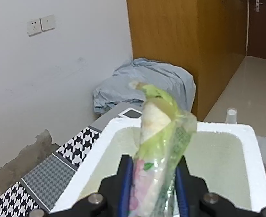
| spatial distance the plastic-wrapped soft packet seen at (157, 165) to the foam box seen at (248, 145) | 5.3 inches |
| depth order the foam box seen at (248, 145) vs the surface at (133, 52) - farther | the surface at (133, 52) |
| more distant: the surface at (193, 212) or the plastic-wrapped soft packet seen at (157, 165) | the plastic-wrapped soft packet seen at (157, 165) |
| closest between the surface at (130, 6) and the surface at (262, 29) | the surface at (130, 6) |
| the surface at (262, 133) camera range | 56.2 inches |
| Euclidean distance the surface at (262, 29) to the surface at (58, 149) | 144.3 inches |
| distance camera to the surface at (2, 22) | 30.7 inches |
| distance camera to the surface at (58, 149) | 18.5 inches |
